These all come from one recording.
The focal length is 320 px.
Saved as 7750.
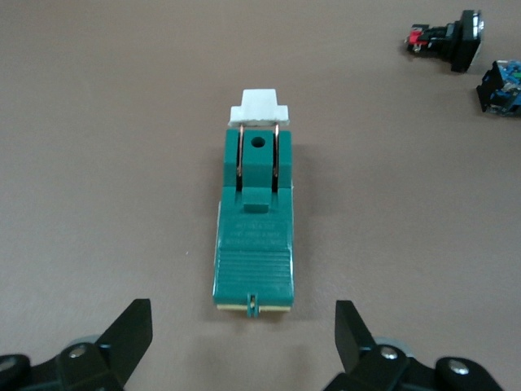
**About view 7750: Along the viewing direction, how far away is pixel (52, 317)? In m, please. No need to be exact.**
0.18 metres

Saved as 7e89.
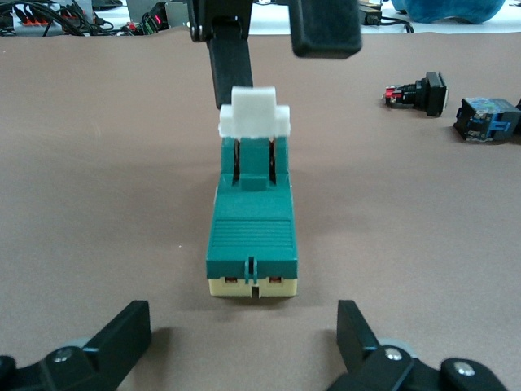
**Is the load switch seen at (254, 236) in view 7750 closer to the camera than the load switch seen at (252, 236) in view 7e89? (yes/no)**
no

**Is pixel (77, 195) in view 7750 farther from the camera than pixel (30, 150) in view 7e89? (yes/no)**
no

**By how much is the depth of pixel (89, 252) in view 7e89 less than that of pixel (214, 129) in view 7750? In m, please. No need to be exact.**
0.07 metres

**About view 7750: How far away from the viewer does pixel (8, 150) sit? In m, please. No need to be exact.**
0.24 metres

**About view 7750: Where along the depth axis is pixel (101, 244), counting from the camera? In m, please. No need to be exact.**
0.21 metres

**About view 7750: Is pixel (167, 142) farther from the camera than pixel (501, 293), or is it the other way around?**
pixel (167, 142)

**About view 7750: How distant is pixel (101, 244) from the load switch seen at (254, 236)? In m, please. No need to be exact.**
0.11 metres

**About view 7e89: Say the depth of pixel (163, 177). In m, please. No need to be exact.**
0.25 metres

